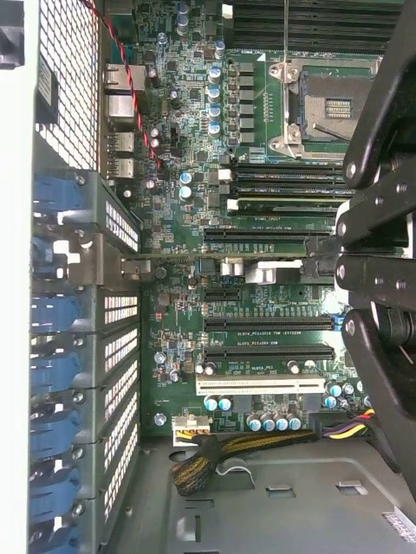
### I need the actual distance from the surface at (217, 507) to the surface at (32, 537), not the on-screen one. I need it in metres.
0.08

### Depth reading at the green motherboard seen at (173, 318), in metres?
0.24

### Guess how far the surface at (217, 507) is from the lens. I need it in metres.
0.16

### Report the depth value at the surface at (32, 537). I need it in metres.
0.11

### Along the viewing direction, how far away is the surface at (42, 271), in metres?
0.12

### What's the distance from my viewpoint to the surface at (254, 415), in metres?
0.23

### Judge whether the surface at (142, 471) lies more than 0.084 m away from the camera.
yes

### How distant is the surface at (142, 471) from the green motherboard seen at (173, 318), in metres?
0.09

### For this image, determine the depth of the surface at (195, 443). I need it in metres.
0.20

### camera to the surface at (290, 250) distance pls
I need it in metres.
0.24

